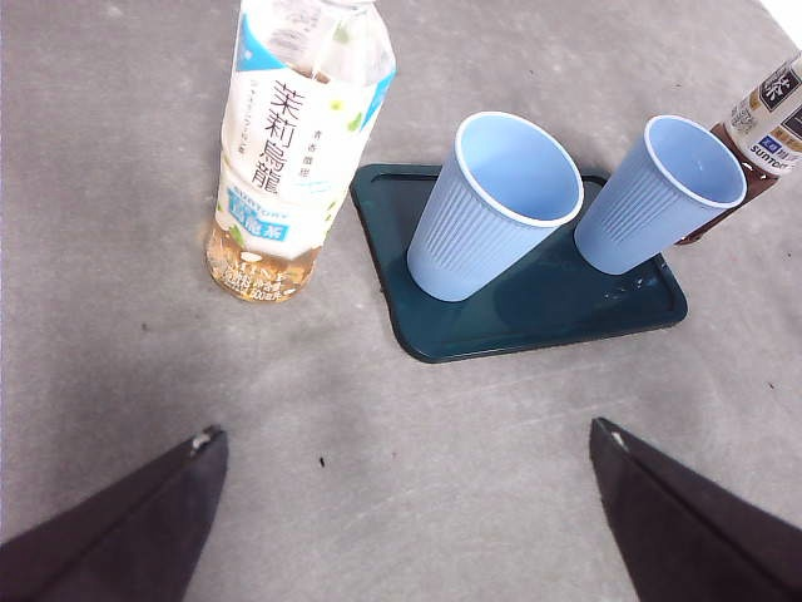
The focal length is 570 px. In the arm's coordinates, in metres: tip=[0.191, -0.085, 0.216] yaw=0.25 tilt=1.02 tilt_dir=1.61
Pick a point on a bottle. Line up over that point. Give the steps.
Bottle: pixel (313, 69)
Where the gripper would land: (281, 591)
Gap right in the picture: about -0.033 m (measured in the arm's xy plane; from this camera angle, the point appears right of the landing spot)
Gap up in the picture: about 0.151 m
Picture right, in the arm's axes = (cos(yaw), sin(yaw)) = (cos(0.25), sin(0.25)) = (0.969, 0.247)
Picture up, in the arm's axes = (-sin(yaw), cos(yaw)) = (-0.247, 0.969)
Move = gap right * picture right + gap up * picture up = -0.033 * (0.969, 0.247) + 0.151 * (-0.247, 0.969) = (-0.069, 0.138) m
New position = tip + move = (0.191, -0.085) + (-0.069, 0.138) = (0.122, 0.053) m
Distance to move = sqrt((-0.069)^2 + 0.138^2) = 0.154 m
Lined up to begin with (within 0.02 m)? 0.154 >= 0.02, so no
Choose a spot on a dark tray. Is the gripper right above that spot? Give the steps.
Dark tray: pixel (553, 300)
Where the gripper would land: (281, 591)
Gap right in the picture: about 0.178 m
Gap up in the picture: about 0.206 m
Picture right, in the arm's axes = (cos(yaw), sin(yaw)) = (cos(0.25), sin(0.25)) = (0.969, 0.247)
Picture up, in the arm's axes = (-sin(yaw), cos(yaw)) = (-0.247, 0.969)
Move = gap right * picture right + gap up * picture up = 0.178 * (0.969, 0.247) + 0.206 * (-0.247, 0.969) = (0.122, 0.244) m
New position = tip + move = (0.191, -0.085) + (0.122, 0.244) = (0.313, 0.159) m
Distance to move = sqrt(0.122^2 + 0.244^2) = 0.273 m
Lined up (within 0.02 m)? 0.273 >= 0.02, so no
